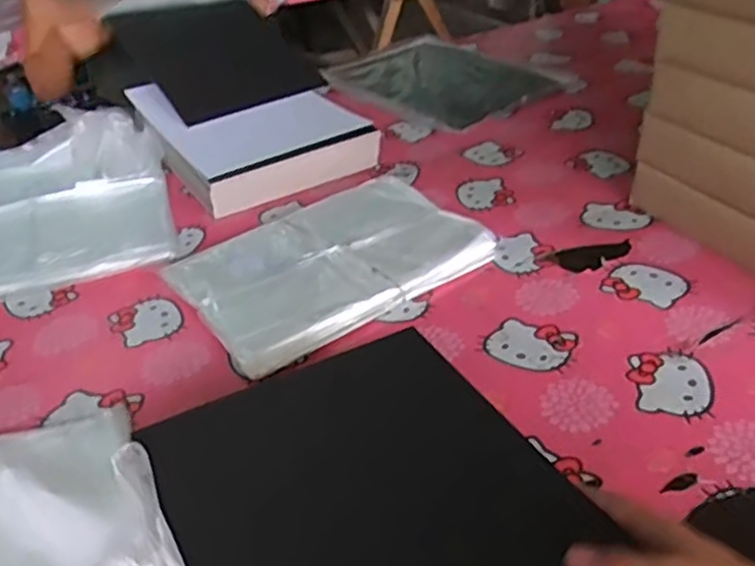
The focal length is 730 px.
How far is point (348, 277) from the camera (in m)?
0.83
